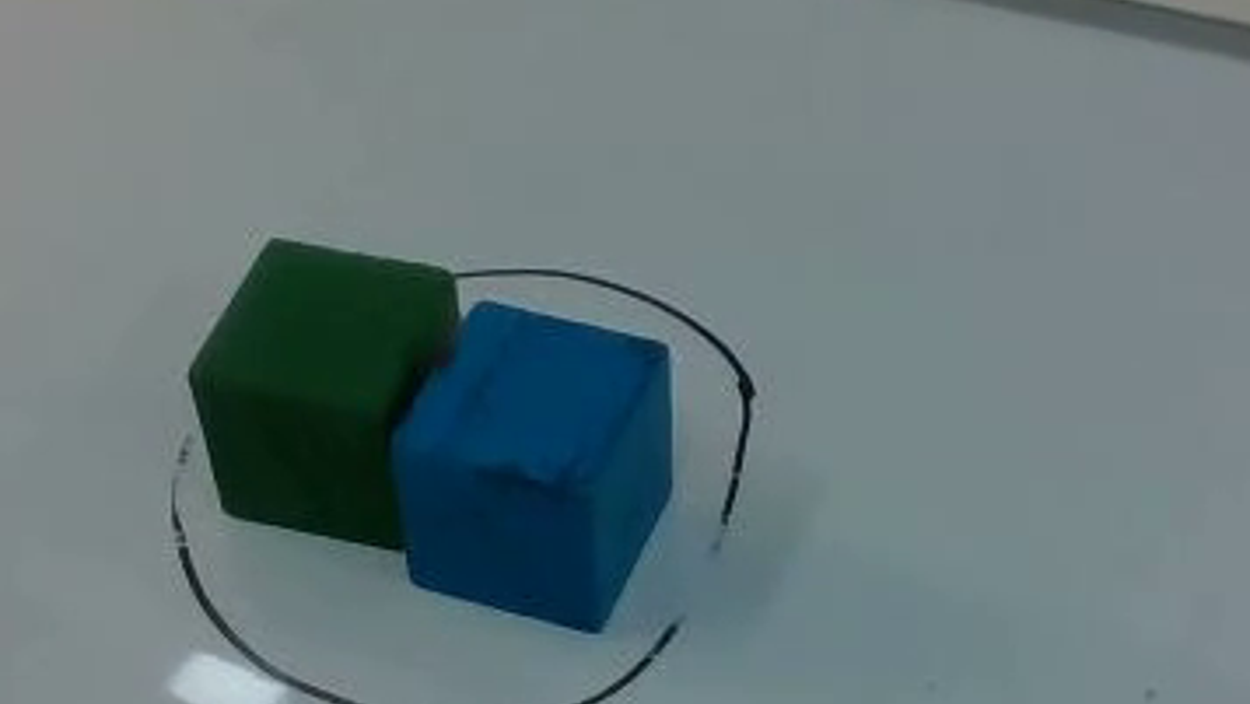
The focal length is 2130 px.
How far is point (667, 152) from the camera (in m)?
0.609
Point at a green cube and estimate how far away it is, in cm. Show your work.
Pixel: (327, 337)
Opposite edges: (279, 523), (346, 255)
Span in pixels = sqrt((346 - 279)**2 + (523 - 255)**2) = 276 px
Real span ~ 6.5 cm
Depth = focal length * real span / span in pixels = 2130 * 6.5 / 276 = 50.2 cm
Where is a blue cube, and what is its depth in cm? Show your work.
Pixel: (537, 436)
Opposite edges: (495, 607), (570, 323)
Span in pixels = sqrt((570 - 495)**2 + (607 - 323)**2) = 294 px
Real span ~ 6.7 cm
Depth = focal length * real span / span in pixels = 2130 * 6.7 / 294 = 48.5 cm
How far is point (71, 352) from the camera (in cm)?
56.7
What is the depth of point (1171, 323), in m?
0.550
